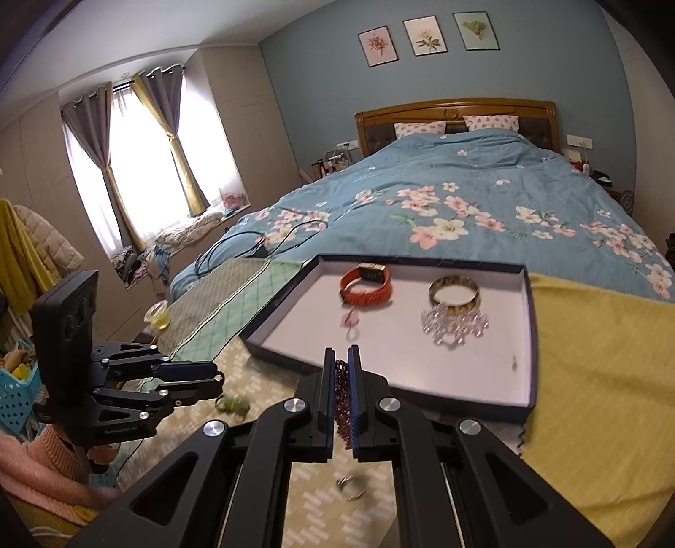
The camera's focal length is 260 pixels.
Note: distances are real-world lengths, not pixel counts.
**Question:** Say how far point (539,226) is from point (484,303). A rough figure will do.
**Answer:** 509 millimetres

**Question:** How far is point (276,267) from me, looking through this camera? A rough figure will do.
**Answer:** 470 millimetres

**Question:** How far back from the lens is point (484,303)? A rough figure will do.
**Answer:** 262 millimetres

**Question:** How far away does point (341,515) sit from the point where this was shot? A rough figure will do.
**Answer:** 133 millimetres

